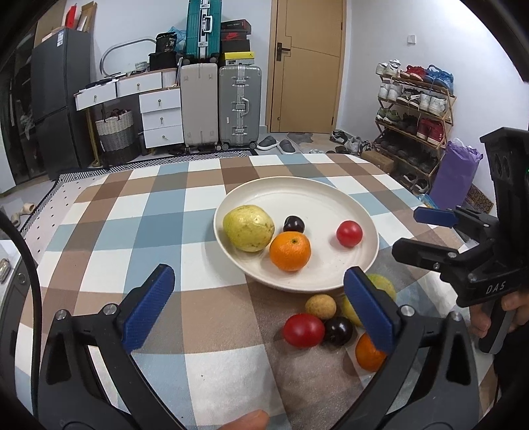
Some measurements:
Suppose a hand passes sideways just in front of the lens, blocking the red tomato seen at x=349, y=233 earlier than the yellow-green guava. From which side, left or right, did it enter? Right.
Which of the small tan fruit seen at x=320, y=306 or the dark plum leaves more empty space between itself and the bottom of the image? The dark plum.
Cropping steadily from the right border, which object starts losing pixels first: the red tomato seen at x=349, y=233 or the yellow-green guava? The red tomato.
